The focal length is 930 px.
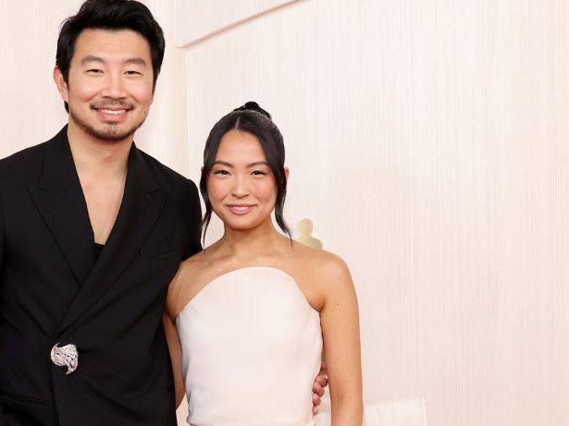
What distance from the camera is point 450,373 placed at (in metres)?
3.06

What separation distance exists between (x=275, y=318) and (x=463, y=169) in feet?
3.77

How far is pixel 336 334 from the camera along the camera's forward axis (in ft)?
7.10

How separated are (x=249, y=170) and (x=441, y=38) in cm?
116

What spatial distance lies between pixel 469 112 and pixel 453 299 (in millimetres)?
601

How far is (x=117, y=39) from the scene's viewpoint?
2.08 m

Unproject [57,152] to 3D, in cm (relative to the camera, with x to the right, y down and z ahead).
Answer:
(-51, -14, 208)

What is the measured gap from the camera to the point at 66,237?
199 centimetres

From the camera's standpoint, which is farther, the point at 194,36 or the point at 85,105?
the point at 194,36

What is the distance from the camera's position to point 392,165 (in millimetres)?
3071

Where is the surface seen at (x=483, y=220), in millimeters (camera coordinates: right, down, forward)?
(629, 24, 3033)

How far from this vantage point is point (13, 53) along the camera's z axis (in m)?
3.22

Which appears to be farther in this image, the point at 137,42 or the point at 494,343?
the point at 494,343

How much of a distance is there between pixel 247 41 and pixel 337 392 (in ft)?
4.80

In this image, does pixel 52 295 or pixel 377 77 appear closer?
pixel 52 295

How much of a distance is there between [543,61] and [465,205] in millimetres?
507

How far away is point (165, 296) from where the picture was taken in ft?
7.06

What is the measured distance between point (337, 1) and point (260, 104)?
424 millimetres

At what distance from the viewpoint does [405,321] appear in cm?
308

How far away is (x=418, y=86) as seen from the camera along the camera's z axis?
3038 millimetres

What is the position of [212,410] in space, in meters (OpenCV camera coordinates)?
(-0.16, 0.45, 2.10)
